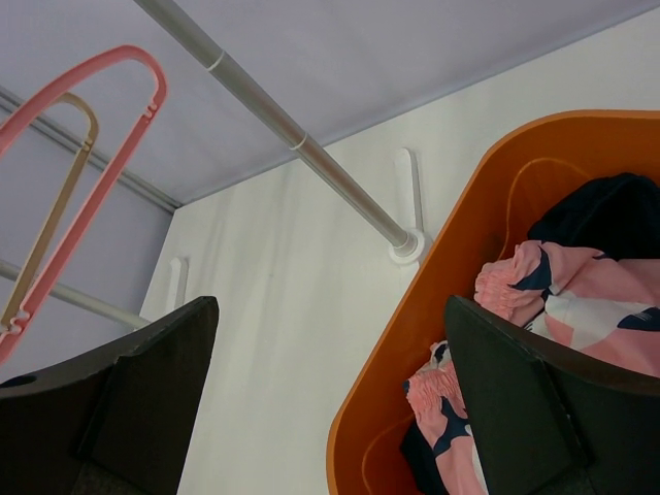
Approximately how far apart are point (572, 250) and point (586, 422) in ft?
0.89

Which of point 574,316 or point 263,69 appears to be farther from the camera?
point 263,69

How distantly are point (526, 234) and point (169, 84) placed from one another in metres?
0.67

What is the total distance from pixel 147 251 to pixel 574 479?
3.533 ft

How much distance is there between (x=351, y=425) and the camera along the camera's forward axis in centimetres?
33.5

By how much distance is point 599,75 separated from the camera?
53.4cm

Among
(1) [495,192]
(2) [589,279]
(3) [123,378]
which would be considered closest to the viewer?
(3) [123,378]

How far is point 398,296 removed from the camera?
1.798 ft

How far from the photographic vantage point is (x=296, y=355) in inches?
23.71

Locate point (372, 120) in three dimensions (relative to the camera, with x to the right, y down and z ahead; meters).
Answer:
(0.073, -0.250, 0.764)

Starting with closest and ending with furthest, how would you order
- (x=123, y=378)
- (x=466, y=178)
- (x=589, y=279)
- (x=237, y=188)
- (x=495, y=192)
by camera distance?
(x=123, y=378), (x=589, y=279), (x=495, y=192), (x=466, y=178), (x=237, y=188)

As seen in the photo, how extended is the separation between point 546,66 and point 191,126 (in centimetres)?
65.6

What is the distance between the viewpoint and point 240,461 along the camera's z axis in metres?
0.57

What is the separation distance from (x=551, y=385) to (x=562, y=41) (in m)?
0.69

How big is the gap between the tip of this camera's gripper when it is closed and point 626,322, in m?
0.19

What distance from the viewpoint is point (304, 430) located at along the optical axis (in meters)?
0.53

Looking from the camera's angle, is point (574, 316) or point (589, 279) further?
point (589, 279)

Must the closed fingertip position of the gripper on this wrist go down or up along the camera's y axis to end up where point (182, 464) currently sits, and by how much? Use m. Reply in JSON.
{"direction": "down", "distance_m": 0.043}

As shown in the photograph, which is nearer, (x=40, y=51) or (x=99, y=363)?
(x=99, y=363)

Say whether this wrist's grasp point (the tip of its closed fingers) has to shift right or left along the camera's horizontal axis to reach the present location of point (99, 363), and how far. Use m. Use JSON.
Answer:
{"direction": "left", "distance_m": 0.048}

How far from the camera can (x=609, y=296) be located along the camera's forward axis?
271 mm

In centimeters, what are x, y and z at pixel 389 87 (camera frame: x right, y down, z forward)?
(9.7, -29.0, 70.7)

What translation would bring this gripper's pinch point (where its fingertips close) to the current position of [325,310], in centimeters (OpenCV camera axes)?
(-1.2, 6.9, 46.1)

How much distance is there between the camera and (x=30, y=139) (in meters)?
0.84

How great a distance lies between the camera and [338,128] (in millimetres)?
801

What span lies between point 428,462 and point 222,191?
2.576 ft

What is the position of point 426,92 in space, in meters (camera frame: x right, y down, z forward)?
(0.162, -0.280, 0.705)
